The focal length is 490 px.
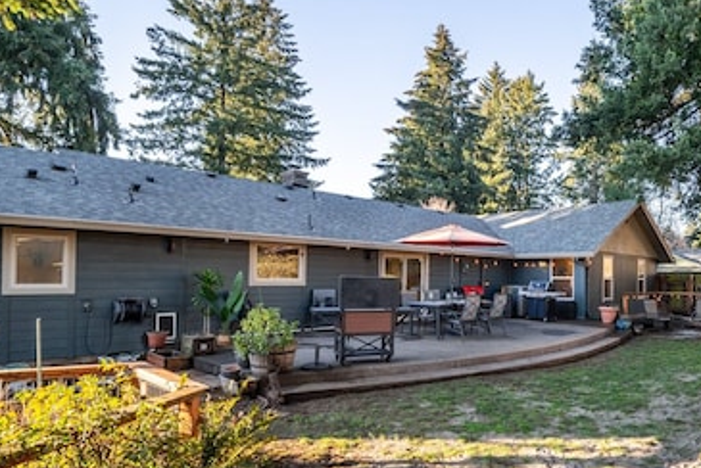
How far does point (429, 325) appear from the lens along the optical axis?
1261cm

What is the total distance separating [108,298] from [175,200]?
2697 mm

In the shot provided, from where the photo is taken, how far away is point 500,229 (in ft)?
61.6

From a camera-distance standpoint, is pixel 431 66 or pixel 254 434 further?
pixel 431 66

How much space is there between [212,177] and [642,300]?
12592mm

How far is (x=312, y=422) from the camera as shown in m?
5.61

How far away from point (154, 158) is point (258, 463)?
2545 cm

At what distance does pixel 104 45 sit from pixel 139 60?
321 inches

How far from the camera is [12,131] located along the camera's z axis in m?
18.1

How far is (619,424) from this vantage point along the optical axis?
5.05 metres

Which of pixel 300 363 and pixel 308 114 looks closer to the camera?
pixel 300 363

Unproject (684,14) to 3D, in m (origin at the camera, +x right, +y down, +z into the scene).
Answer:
(9.75, -6.42, 12.99)

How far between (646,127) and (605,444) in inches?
564

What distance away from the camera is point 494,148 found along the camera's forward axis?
107ft

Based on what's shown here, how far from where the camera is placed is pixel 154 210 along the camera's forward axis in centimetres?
1061

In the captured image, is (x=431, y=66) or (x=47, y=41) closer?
(x=47, y=41)

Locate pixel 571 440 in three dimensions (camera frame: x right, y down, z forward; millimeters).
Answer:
(2338, 2187, 4642)

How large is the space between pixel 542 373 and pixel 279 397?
179 inches

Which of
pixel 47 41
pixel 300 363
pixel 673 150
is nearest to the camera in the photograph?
pixel 300 363

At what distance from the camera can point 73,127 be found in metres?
17.1

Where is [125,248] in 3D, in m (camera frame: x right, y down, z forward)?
(-3.89, 0.33, 9.96)

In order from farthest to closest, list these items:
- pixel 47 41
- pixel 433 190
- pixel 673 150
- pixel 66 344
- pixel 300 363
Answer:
1. pixel 433 190
2. pixel 47 41
3. pixel 673 150
4. pixel 66 344
5. pixel 300 363

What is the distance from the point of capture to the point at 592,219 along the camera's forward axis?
1579 cm
